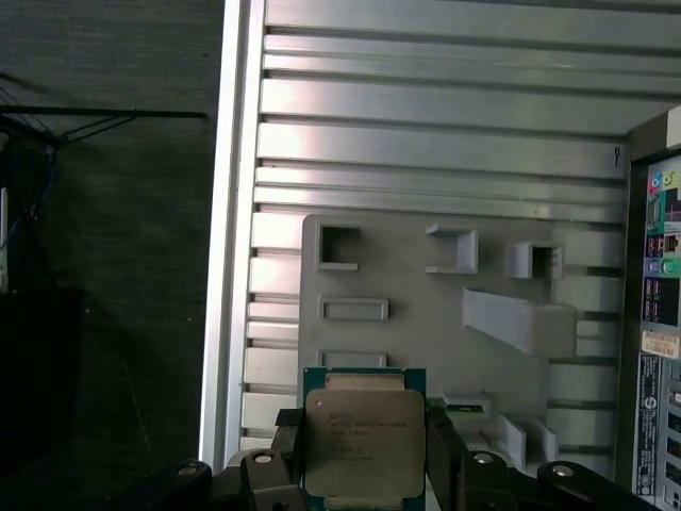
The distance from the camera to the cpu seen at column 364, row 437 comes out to 0.150 m.
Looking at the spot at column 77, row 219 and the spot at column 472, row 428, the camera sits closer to the spot at column 472, row 428.
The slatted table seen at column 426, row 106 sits 0.375 m from the camera.
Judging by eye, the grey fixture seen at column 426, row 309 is 0.366 m from the camera.
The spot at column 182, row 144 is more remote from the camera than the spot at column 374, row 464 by 1.082 m.
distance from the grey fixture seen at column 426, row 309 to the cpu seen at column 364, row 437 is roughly 0.228 m
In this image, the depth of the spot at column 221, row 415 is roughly 0.377 m.
